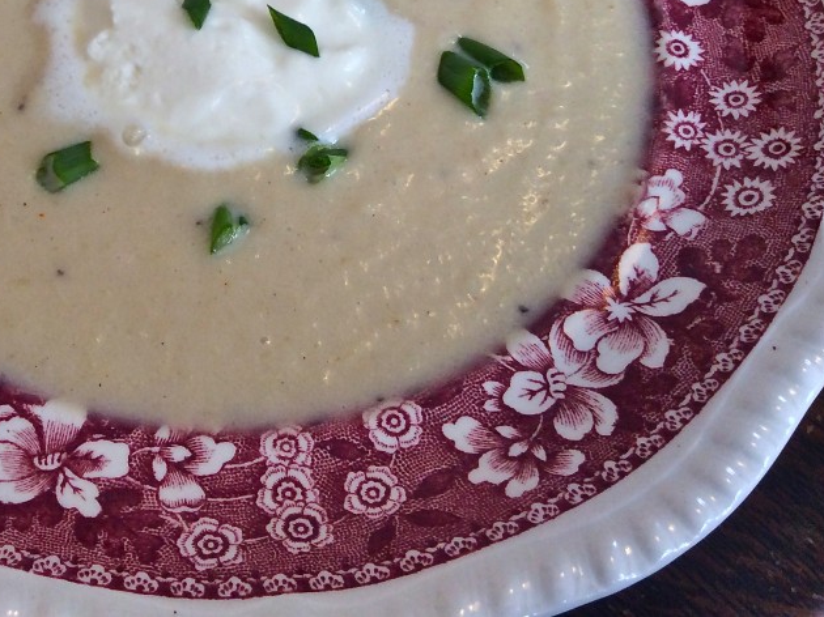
Please tell me the depth of the dollop of sour cream near (x=234, y=46) as seen from the camera. Measure in centimetres.
24.0 cm
